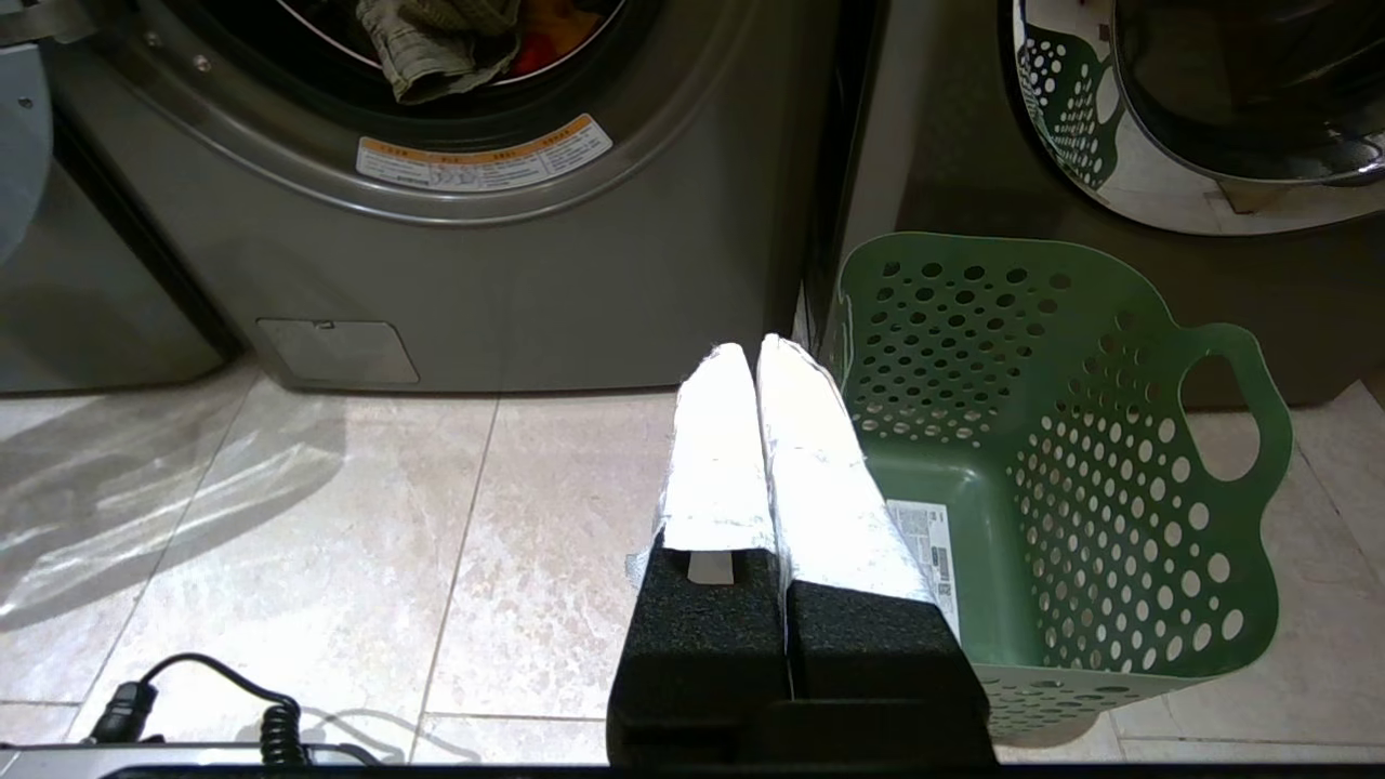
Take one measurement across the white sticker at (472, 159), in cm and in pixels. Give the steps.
Actual size ~ 24.2 cm
Opposite edges: (359, 172), (613, 144)
Apparent size = sqrt((613 - 359)**2 + (172 - 144)**2) = 256 px
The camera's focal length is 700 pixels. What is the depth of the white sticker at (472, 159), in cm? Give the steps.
Distance from the camera = focal length * actual size / apparent size = 700 * 24.2 / 256 = 66.2 cm
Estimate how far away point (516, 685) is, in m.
0.683
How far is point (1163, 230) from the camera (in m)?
0.645
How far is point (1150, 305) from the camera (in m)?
0.582
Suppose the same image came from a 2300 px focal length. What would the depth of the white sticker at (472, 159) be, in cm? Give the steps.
Distance from the camera = focal length * actual size / apparent size = 2300 * 24.2 / 256 = 217.4 cm
